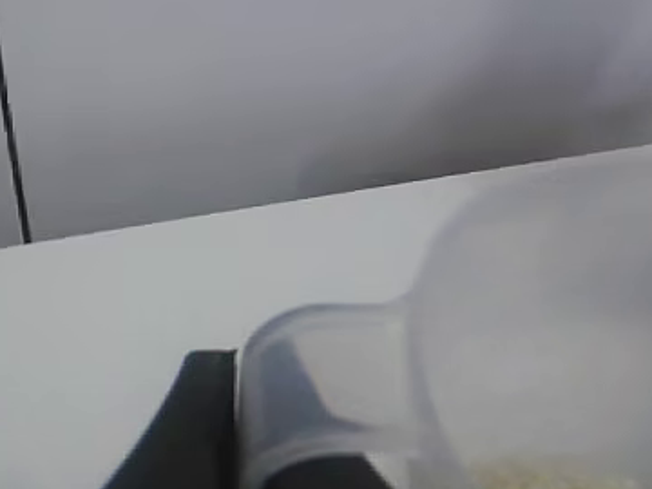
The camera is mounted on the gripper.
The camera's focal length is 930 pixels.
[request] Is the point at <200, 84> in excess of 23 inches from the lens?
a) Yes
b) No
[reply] b)
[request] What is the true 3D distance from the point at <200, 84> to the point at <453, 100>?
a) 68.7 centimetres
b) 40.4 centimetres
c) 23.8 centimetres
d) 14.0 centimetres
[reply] d)
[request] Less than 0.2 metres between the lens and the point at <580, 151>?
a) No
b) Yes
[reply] a)
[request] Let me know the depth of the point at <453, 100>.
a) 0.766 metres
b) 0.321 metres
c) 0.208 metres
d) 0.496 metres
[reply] d)
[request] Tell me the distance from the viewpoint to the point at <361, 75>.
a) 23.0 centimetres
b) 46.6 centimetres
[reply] b)
